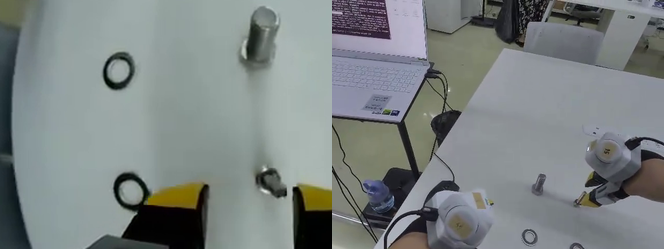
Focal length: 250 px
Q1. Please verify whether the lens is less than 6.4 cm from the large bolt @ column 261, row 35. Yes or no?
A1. no

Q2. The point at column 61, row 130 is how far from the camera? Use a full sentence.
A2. Relative to the camera, the point at column 61, row 130 sits at a depth of 24.0 cm.

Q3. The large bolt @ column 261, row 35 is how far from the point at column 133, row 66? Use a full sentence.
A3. The direct distance between the point at column 133, row 66 and the large bolt @ column 261, row 35 works out to 12.3 cm.

